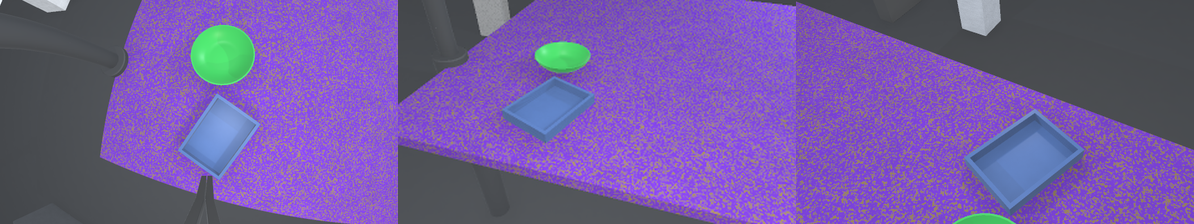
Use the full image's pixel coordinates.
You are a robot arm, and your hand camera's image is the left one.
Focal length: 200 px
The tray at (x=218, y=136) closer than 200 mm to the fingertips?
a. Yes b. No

b

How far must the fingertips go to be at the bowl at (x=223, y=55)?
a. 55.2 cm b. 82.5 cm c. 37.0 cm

c

